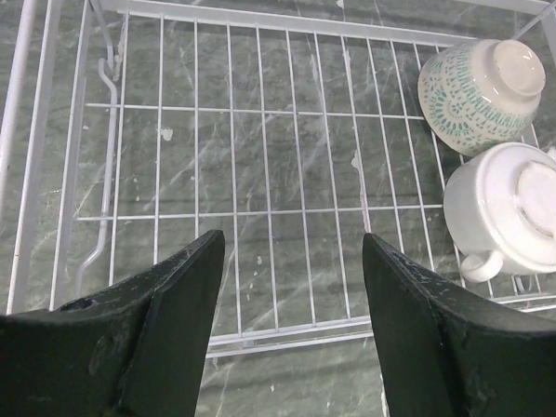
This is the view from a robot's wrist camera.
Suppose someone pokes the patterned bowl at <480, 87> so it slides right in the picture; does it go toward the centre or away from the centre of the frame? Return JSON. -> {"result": "away from the centre"}
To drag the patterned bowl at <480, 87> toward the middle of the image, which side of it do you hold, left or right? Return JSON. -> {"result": "left"}
